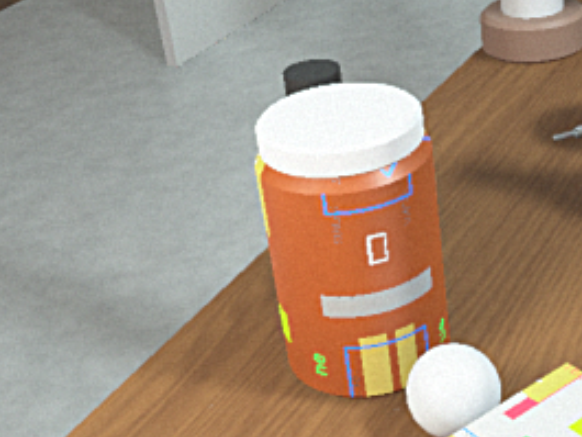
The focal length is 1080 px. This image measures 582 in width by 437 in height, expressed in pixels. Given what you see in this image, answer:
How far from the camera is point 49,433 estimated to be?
158.3 cm

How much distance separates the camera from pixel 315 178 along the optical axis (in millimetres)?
473

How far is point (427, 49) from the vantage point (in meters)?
2.721

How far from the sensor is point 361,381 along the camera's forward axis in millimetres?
517

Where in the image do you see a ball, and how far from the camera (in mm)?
[451,389], 468 mm

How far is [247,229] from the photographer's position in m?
2.023

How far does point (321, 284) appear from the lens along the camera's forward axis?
1.623 feet

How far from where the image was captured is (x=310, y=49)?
9.301 ft
